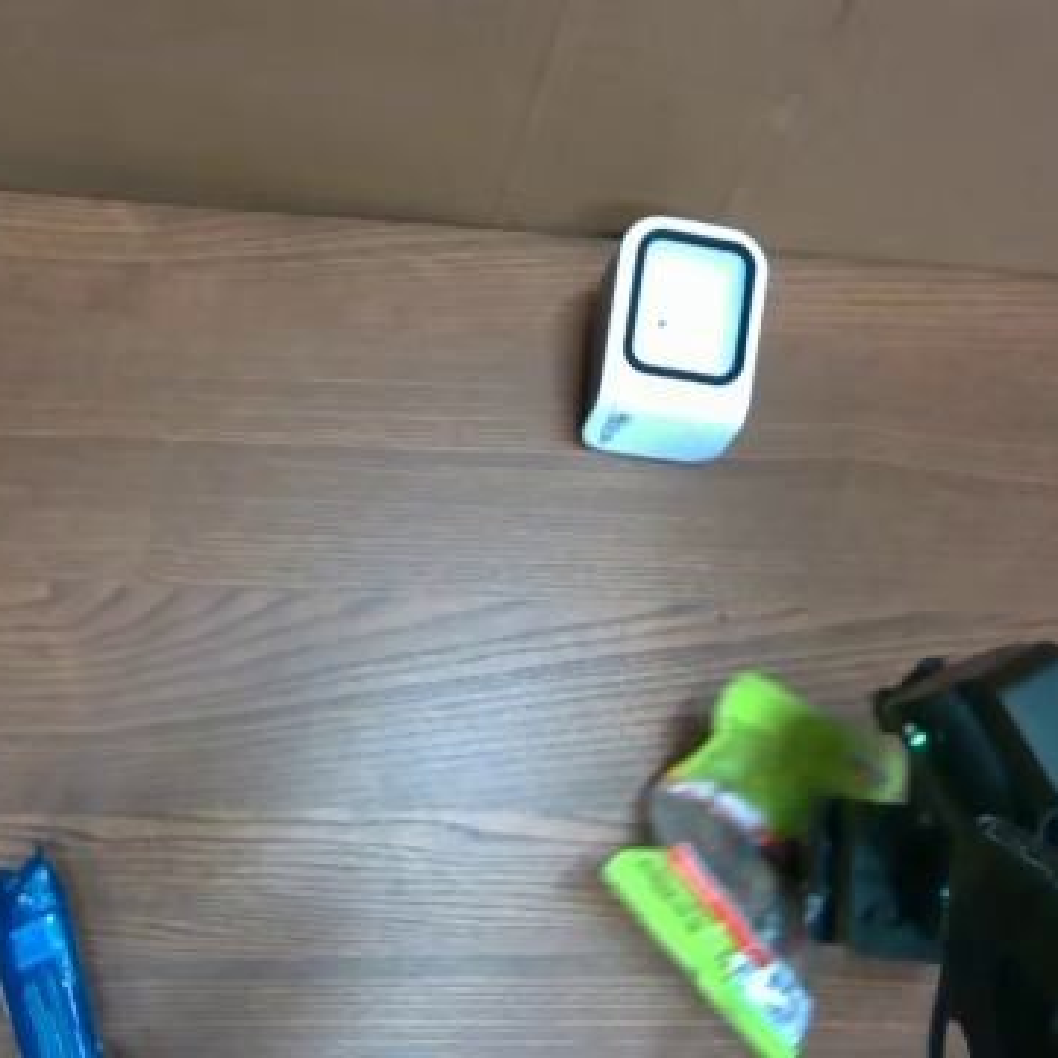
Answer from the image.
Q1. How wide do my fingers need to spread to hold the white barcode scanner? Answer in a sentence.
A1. Measured across, the white barcode scanner comes to 9.0 cm.

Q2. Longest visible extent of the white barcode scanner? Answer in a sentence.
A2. The span of the white barcode scanner along its longest direction is 13.8 cm.

